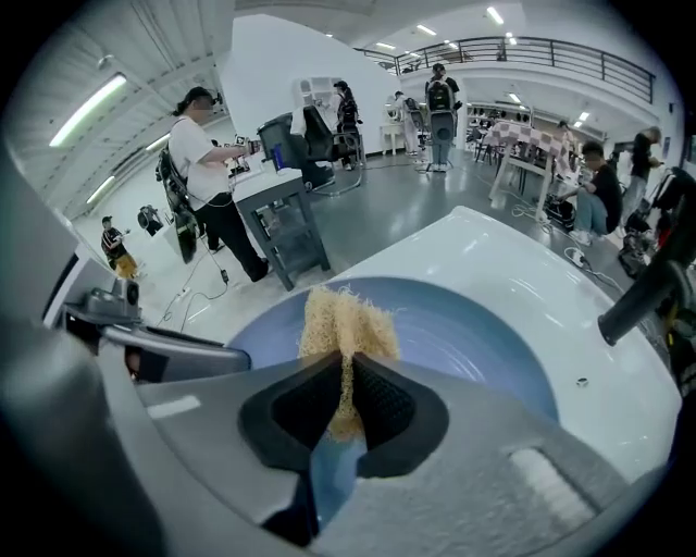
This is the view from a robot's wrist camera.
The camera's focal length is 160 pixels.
Is the sponge at [344, 321] located more distant from the camera compared to the surface at [302, 279]? Yes or no?
No.
Can you measure the sponge at [344, 321] to the surface at [371, 287] (cm)? Reply in plain English.
Estimated: 4.3 centimeters.
Depth estimate for the surface at [425, 180], please. I need it in cm. Reply in plain English.
The camera is 176.6 centimeters from the surface at [425, 180].
How far does the camera sit from the surface at [406, 132] (cm)? Reply in plain English.
Estimated at 275.4 centimeters.
Which of the surface at [260, 139] and the surface at [371, 287] is at the front, depth-wise? Reply in plain English.
The surface at [371, 287] is in front.
